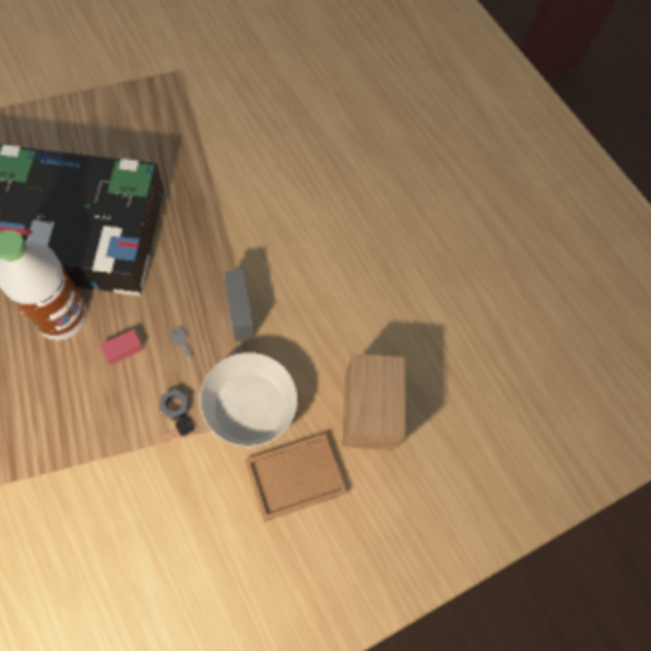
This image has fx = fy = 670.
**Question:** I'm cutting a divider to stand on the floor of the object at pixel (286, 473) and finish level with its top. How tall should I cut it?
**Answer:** About 0.8 centimetres.

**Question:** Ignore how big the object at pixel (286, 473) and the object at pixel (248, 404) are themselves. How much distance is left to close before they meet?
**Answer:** About 1.4 centimetres.

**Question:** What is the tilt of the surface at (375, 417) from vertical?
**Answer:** About 90°.

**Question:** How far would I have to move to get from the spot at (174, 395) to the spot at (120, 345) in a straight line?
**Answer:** About 9.4 centimetres.

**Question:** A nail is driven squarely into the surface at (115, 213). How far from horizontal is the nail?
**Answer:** About 90°.

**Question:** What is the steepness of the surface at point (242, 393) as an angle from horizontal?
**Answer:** About 0°.

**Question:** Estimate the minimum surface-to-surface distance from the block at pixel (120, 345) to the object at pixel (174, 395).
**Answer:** About 7.1 centimetres.

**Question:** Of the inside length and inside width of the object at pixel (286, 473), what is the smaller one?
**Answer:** About 6.4 centimetres.

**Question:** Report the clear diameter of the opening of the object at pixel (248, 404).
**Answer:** About 11.2 centimetres.

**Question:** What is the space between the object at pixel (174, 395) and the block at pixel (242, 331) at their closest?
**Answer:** About 9.6 centimetres.

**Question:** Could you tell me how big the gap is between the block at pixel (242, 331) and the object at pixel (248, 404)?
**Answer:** About 3.2 centimetres.

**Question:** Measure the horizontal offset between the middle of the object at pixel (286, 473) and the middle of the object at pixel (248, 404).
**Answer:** About 10.1 centimetres.

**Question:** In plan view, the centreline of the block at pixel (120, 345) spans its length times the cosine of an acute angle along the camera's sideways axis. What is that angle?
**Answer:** About 29°.

